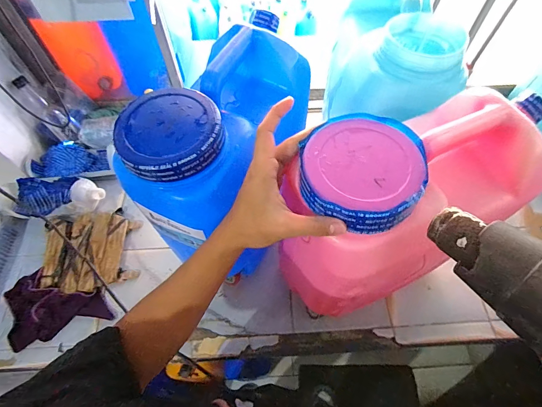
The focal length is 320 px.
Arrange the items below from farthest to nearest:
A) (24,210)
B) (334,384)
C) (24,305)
(334,384) > (24,210) > (24,305)

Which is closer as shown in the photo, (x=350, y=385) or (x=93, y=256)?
(x=93, y=256)

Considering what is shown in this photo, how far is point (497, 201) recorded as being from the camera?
384mm

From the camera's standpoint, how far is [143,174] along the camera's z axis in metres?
0.326

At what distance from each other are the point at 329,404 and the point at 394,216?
1596 millimetres

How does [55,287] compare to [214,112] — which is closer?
[214,112]

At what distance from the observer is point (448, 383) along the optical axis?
5.598 ft

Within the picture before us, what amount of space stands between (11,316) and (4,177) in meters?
0.375

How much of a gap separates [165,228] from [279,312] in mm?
342

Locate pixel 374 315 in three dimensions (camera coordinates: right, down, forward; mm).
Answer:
(218, 238, 668)

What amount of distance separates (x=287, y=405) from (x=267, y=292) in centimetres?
117.5

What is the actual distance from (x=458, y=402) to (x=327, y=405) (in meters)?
0.714

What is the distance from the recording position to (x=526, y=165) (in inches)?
14.16

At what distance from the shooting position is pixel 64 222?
79.1 centimetres

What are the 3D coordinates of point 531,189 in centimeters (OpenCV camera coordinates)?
(31.3, -1.6, 38.0)

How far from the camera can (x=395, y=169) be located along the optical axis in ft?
0.995

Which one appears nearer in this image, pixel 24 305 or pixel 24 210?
pixel 24 305

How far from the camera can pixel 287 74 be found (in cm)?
46.8

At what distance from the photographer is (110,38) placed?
0.850 metres

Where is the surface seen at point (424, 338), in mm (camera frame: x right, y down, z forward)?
(319, 280, 656)

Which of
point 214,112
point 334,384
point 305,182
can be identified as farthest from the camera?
point 334,384

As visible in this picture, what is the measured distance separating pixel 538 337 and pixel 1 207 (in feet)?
3.501

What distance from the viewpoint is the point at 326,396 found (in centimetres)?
154.9
